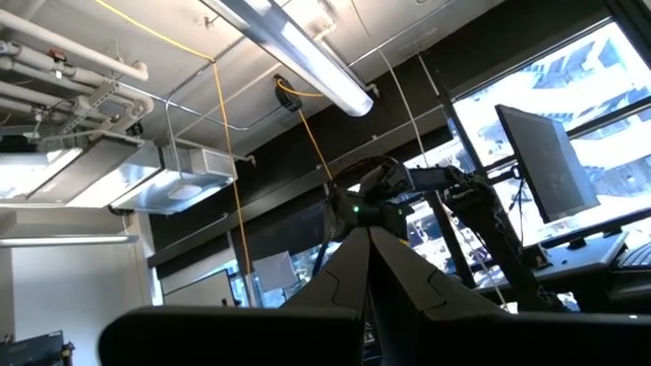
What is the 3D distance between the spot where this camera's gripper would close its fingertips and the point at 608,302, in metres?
1.045

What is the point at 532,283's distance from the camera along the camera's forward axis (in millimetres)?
631

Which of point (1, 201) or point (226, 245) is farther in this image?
point (226, 245)

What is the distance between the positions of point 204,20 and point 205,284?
272.5 centimetres

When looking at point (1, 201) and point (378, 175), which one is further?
point (1, 201)

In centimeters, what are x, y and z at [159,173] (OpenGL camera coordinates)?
(-143.5, 11.5, -277.9)

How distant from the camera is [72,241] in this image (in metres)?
3.251

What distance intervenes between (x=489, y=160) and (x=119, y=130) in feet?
9.697

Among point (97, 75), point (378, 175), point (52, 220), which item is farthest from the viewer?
point (52, 220)

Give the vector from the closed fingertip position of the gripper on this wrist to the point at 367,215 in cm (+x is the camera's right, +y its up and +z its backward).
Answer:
(4.3, -1.9, -34.0)

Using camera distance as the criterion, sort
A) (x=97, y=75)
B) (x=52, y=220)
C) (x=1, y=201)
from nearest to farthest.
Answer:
(x=97, y=75)
(x=1, y=201)
(x=52, y=220)

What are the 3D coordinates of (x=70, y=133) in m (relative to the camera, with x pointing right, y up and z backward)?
(-1.747, 0.361, -2.208)

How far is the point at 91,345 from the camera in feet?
10.395

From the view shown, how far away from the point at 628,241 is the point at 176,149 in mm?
3043

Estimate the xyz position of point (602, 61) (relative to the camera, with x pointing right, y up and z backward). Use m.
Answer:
(2.190, 1.002, -2.601)

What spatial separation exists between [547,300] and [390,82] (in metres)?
2.683

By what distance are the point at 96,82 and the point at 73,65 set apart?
0.140 metres

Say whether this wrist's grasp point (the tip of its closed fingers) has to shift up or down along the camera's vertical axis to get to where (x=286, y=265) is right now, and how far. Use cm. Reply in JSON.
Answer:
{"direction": "down", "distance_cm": 79.9}

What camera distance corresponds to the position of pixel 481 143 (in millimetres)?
2886

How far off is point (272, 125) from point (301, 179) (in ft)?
1.986

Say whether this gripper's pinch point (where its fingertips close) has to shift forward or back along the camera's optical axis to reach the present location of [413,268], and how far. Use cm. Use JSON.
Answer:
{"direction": "back", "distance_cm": 3.5}

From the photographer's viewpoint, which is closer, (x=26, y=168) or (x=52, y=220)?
(x=26, y=168)

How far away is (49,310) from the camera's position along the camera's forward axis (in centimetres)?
304.3

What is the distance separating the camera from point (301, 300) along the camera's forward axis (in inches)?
2.47

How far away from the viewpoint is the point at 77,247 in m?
3.384

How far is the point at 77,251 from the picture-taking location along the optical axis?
3.368 m

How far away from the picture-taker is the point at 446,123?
286.0 cm
